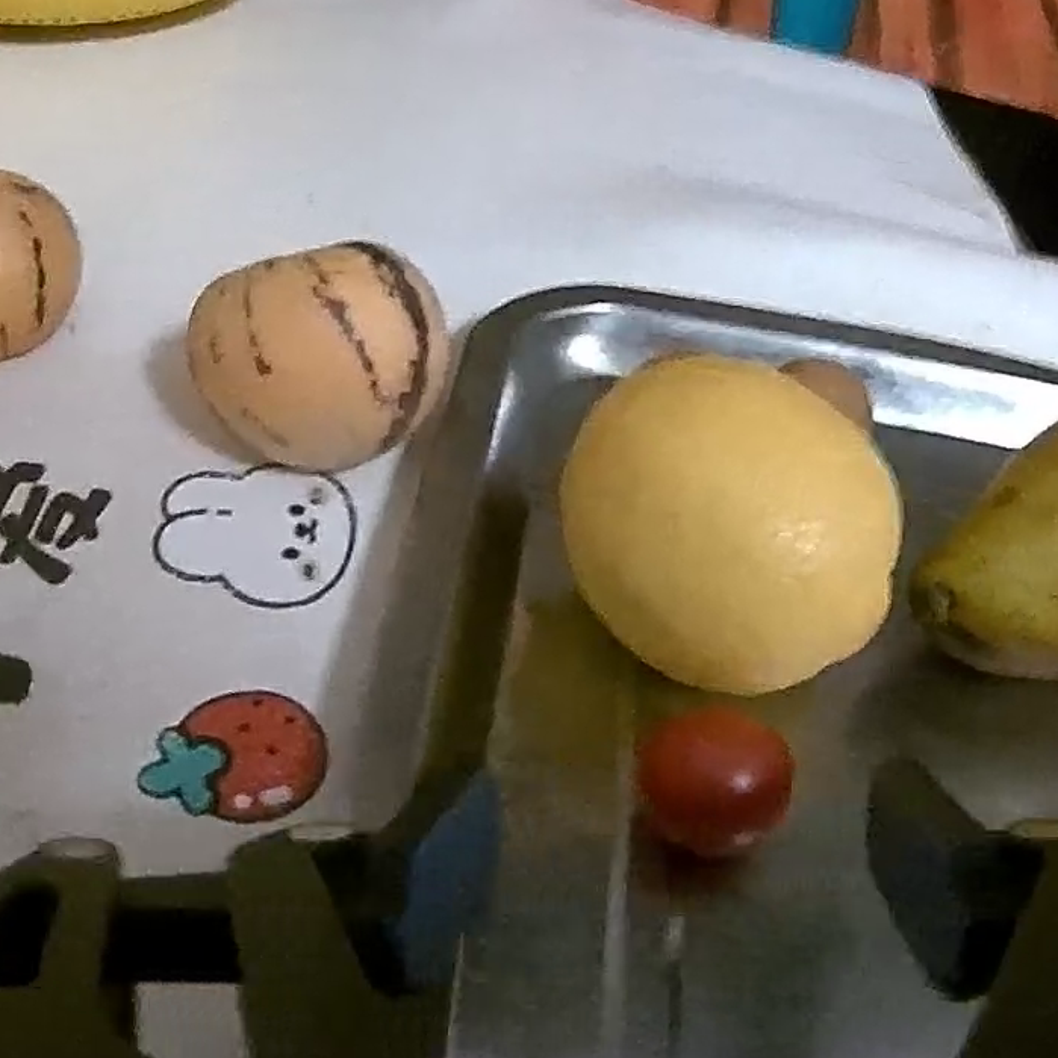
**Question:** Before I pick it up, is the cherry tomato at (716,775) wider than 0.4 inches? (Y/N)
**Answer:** Y

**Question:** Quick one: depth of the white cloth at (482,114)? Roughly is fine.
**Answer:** 15 inches

